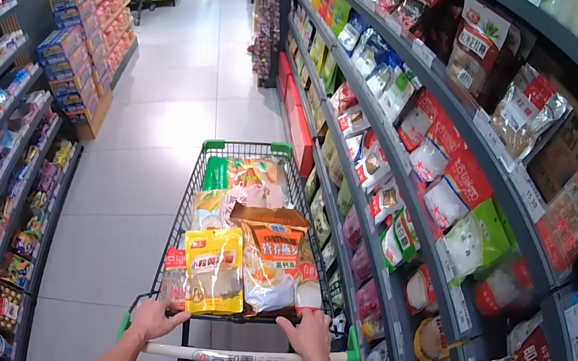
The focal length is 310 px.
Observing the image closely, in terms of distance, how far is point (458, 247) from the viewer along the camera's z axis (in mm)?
610

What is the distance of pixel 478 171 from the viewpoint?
610 millimetres

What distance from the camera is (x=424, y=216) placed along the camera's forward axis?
72.0 centimetres

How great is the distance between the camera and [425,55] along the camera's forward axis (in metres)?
0.67

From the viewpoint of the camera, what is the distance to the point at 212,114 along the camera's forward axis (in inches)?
100.71

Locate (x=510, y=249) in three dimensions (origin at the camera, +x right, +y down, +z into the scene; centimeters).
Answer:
(45.3, 12.5, 49.7)

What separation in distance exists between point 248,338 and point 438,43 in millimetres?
1445

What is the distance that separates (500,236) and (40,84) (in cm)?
242.3

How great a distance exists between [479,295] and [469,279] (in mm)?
59

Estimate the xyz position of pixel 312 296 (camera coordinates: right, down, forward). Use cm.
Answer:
(6.9, 30.0, 77.9)

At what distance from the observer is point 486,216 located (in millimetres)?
565

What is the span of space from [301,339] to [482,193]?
490 millimetres

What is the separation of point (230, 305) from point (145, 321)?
218 mm

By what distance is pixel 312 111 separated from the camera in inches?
71.47

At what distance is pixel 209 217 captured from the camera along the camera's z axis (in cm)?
96.6

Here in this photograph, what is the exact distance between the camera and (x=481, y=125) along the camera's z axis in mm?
520

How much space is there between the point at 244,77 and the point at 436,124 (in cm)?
243.7

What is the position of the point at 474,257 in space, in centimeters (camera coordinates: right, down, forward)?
(40.7, 15.3, 57.0)
